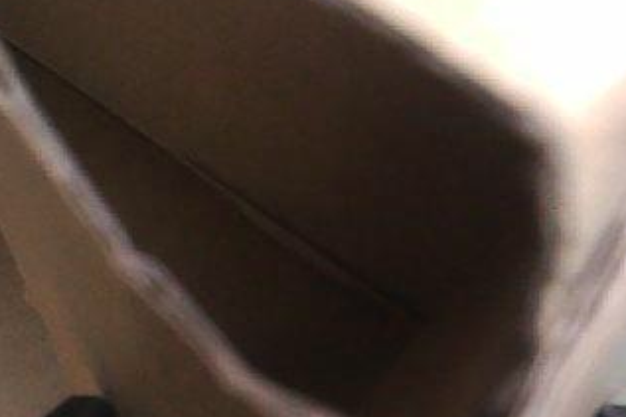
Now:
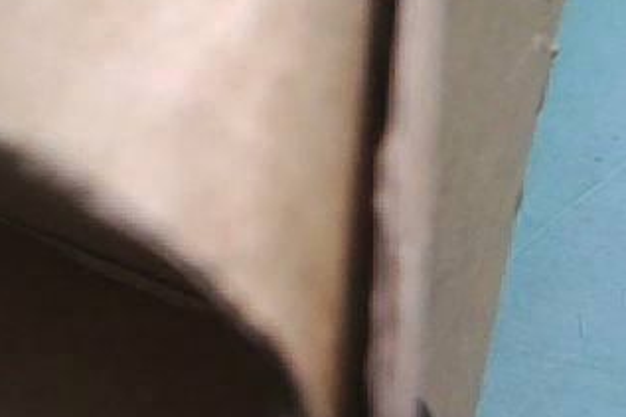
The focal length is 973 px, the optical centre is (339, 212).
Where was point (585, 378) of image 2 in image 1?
out of view
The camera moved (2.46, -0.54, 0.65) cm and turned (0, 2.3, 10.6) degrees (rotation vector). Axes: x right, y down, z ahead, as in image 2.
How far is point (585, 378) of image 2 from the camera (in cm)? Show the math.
In image 1: out of view, so can't triangulate
Depth ≈ 24.6 cm
